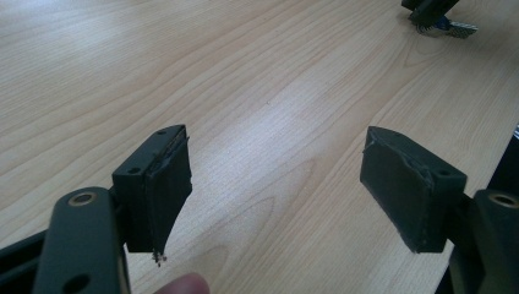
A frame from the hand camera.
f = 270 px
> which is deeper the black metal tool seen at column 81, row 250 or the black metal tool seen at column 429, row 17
black metal tool seen at column 429, row 17
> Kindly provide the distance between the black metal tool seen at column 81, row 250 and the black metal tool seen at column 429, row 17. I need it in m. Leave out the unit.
0.320
